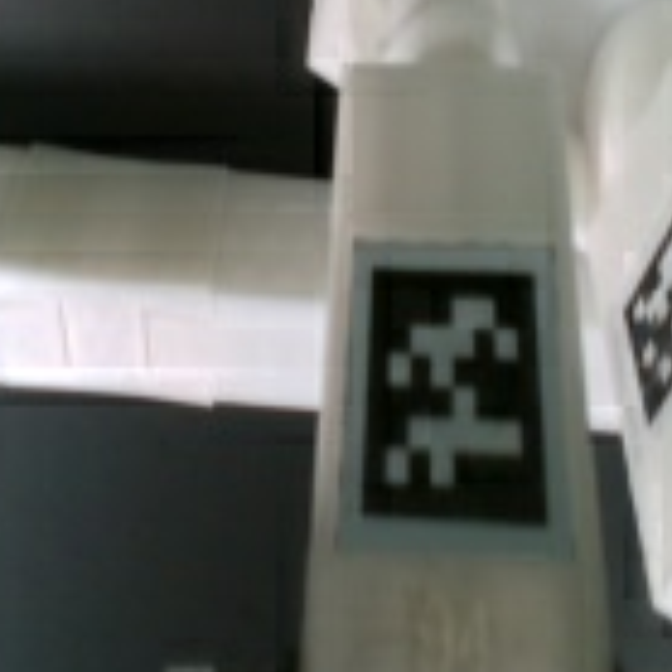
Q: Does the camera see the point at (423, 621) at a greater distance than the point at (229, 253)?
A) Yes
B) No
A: B
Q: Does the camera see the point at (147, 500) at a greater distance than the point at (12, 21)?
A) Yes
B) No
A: A
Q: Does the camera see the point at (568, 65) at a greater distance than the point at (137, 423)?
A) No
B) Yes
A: A
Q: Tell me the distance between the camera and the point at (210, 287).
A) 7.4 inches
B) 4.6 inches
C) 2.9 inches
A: A
